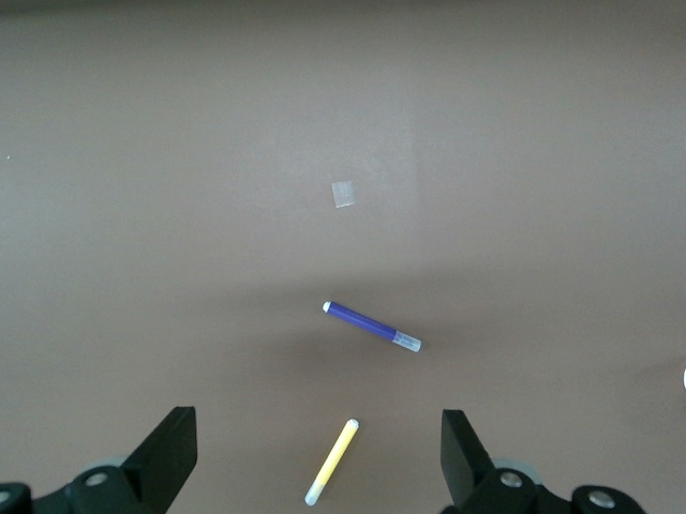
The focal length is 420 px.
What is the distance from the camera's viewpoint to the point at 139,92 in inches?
19.90

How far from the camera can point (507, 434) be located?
1.788 ft

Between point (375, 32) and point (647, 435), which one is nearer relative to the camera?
point (375, 32)

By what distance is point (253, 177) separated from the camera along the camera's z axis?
20.26 inches

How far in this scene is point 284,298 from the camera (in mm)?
531

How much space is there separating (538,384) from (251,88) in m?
0.522

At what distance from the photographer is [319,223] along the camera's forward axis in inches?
20.45

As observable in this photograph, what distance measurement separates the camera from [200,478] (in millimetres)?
562

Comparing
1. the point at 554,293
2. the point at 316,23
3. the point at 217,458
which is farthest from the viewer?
the point at 217,458

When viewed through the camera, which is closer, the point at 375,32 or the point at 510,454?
the point at 375,32

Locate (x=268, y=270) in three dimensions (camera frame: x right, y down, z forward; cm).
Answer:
(-9.9, 1.1, 52.8)

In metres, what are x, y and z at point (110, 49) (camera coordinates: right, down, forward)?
(-0.286, -0.258, 0.500)

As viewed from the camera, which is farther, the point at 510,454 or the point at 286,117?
the point at 510,454

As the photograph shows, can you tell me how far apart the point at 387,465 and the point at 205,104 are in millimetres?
521

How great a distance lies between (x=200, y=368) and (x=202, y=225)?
188mm

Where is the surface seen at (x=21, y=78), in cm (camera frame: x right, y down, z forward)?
(-39.8, -22.5, 50.7)

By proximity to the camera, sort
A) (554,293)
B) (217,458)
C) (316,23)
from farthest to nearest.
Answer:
1. (217,458)
2. (554,293)
3. (316,23)

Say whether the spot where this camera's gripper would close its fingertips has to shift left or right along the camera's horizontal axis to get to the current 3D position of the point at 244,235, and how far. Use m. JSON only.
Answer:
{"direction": "left", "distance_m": 0.117}

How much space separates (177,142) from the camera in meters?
0.512

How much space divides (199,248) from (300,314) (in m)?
0.152

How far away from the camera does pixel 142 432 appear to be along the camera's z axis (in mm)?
557

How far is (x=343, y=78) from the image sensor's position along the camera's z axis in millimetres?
499

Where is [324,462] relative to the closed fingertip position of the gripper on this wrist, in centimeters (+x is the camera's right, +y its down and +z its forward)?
(-1.9, 20.7, 39.1)

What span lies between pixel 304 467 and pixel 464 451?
499mm

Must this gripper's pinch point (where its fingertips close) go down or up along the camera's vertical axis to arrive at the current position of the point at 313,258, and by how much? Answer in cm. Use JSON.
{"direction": "up", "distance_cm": 6.6}

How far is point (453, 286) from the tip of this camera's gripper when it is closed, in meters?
0.390

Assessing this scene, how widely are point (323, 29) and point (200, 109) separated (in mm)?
176
